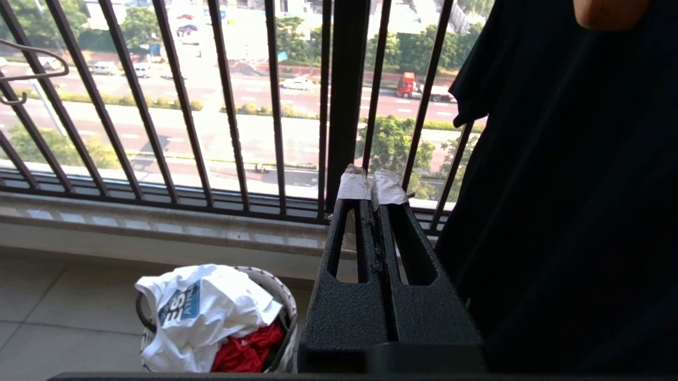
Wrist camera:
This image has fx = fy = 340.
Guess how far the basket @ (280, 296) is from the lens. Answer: 0.954 m, roughly.
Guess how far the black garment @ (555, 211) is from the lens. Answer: 0.429 m, roughly.
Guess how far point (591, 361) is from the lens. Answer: 0.392 m, roughly.
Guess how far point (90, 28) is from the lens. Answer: 0.839 m, roughly.
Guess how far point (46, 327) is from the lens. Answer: 1.177 m, roughly.
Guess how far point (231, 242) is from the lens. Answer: 1.160 m, roughly.
